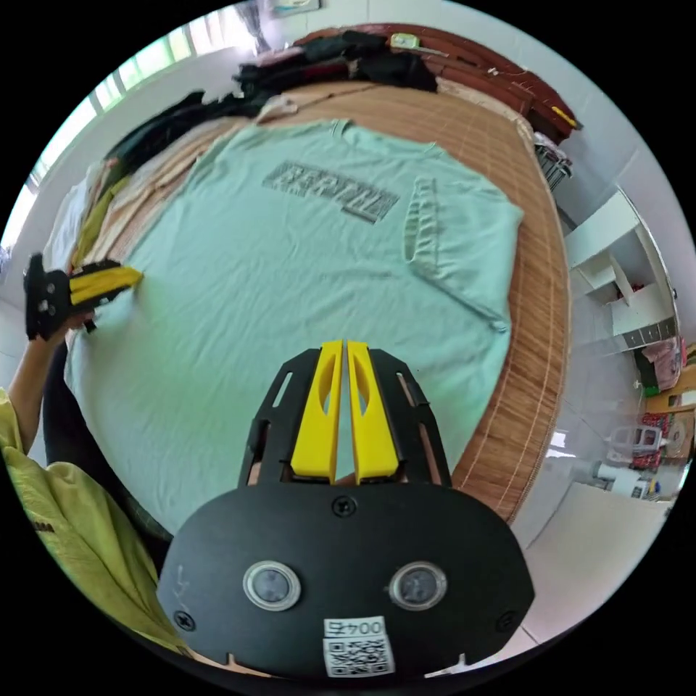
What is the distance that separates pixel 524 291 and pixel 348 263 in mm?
228

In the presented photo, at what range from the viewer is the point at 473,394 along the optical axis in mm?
170

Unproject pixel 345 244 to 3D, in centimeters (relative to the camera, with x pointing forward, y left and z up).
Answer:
(20.2, 0.5, 11.8)

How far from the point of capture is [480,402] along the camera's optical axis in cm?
16.6

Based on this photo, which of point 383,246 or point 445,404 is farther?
point 383,246

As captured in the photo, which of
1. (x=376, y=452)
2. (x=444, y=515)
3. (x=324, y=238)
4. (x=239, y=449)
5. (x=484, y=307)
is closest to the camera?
(x=444, y=515)

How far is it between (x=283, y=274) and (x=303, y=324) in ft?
0.203

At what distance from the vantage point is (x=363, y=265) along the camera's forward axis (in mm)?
197

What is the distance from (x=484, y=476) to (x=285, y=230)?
34.8cm

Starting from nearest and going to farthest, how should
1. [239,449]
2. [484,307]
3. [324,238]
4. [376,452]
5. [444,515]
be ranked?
[444,515] < [376,452] < [239,449] < [484,307] < [324,238]

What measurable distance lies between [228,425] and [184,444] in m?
0.057

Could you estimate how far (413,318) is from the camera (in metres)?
0.186

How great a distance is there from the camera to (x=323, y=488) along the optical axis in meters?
0.049

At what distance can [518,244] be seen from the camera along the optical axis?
212mm

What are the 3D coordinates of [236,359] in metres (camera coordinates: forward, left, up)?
(0.175, 0.108, -0.006)

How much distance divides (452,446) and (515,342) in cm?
13.6

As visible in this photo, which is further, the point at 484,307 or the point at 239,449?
the point at 484,307

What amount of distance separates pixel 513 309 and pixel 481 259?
7.0cm

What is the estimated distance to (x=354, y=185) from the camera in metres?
0.222

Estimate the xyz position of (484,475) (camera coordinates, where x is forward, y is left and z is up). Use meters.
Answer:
(0.156, -0.137, -0.124)

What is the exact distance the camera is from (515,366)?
17.8 centimetres

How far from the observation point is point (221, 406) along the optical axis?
16.3cm
